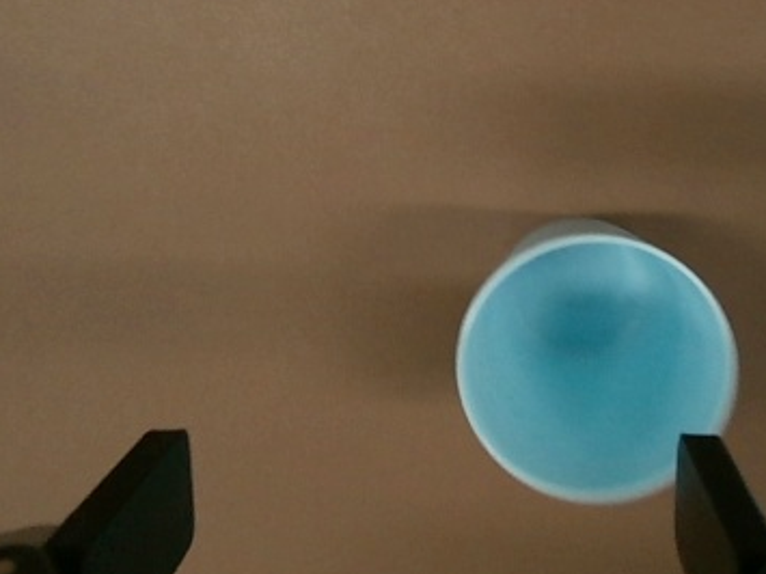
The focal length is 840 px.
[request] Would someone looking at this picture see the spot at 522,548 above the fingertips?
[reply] No.
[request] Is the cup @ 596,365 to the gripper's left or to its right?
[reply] Right.
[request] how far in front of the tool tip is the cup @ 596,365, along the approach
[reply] About 0.144 m.
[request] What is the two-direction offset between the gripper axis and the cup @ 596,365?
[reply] Right 0.051 m / down 0.024 m.
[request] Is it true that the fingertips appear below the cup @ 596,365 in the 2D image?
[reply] Yes.
